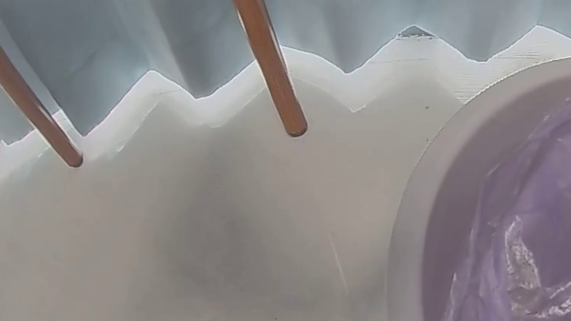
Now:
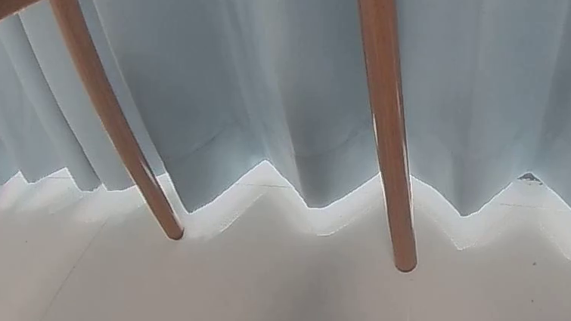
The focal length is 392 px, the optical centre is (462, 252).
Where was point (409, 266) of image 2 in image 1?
[300, 130]
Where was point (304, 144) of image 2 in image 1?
[176, 31]
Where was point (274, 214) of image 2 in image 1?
[168, 118]
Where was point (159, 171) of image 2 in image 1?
[52, 106]
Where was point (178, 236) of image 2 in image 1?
[79, 163]
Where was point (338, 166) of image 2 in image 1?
[215, 48]
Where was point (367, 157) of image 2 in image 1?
[244, 35]
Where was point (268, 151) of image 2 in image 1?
[150, 58]
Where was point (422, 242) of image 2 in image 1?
[310, 105]
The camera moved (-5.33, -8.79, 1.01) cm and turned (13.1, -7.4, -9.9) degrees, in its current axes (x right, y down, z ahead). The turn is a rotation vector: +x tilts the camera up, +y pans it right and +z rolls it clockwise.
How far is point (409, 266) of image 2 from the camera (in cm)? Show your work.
Same point in image 1: (300, 130)
Lens distortion: too large to triangulate
Depth by eye ≈ 50.1 cm
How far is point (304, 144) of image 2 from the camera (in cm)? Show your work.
Same point in image 1: (176, 31)
Lens distortion: too large to triangulate
Depth by eye ≈ 45.8 cm
